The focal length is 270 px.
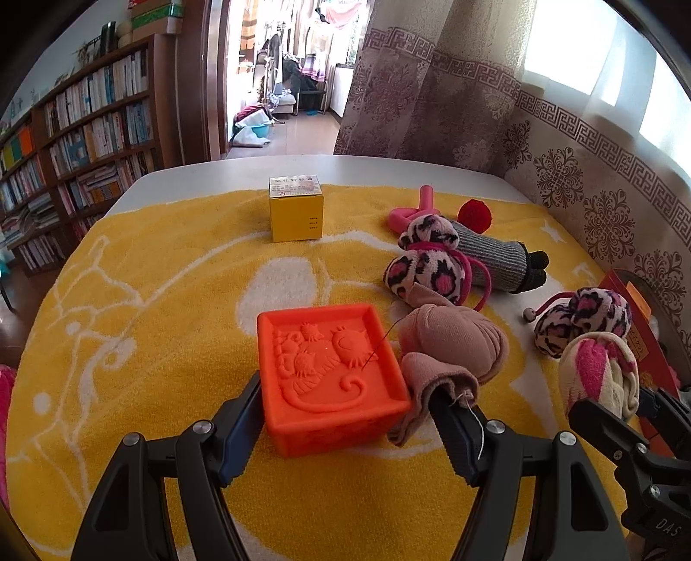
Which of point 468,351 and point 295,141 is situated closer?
point 468,351

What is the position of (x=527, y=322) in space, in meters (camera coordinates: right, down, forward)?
(0.158, 0.016, 0.199)

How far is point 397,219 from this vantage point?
244 mm

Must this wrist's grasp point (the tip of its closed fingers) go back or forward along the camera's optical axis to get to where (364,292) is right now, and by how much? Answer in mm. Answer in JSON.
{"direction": "forward", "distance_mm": 64}

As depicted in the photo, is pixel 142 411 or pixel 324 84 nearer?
pixel 142 411

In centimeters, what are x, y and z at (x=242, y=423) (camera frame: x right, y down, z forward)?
(-3.6, 4.0, 7.9)

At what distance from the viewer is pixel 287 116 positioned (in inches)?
119.56

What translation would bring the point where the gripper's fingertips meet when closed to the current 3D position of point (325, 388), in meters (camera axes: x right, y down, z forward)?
(-0.009, -0.004, -0.037)

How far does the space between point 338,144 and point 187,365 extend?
1.784 feet

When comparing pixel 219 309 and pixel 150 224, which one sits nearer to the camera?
pixel 219 309

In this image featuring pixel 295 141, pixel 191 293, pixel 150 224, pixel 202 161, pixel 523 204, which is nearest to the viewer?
pixel 191 293

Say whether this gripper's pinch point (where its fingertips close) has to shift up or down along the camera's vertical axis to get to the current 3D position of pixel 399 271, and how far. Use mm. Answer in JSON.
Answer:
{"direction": "up", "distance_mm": 57}

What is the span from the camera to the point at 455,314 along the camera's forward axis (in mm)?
116

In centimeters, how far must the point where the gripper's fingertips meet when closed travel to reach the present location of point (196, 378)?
8.9

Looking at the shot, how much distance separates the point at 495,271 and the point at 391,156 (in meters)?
0.46

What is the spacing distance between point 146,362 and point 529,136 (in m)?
0.70

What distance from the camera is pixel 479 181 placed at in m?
0.45

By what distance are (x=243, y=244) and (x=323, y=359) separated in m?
0.16

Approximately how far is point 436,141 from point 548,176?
0.27 meters

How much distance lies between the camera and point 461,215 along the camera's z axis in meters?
0.27

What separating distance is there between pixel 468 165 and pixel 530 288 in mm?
427

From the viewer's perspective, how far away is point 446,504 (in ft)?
0.34

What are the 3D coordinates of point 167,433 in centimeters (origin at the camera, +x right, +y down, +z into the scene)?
(-9.9, 7.0, 10.6)

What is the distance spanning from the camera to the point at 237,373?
0.458 ft

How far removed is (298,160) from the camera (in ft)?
1.24

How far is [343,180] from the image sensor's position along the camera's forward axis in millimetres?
334

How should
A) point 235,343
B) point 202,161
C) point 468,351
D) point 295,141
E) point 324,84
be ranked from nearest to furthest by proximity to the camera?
point 468,351 → point 235,343 → point 202,161 → point 295,141 → point 324,84
